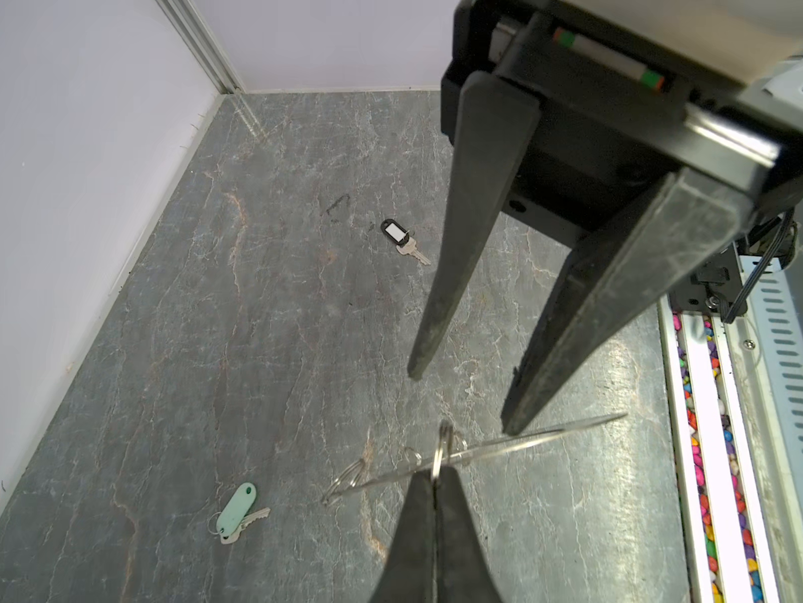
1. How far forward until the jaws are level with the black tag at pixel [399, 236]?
38.4 cm.
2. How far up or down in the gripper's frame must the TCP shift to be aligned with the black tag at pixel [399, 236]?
5.1 cm down.
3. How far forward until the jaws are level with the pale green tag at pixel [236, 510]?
15.7 cm.
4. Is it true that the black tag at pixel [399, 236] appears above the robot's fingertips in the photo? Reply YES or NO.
YES.
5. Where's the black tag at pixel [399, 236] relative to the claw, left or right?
Left.
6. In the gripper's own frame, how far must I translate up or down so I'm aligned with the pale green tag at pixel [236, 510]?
25.5 cm down.
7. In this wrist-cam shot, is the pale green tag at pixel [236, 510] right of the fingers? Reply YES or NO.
NO.
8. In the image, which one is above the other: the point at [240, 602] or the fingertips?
The fingertips.
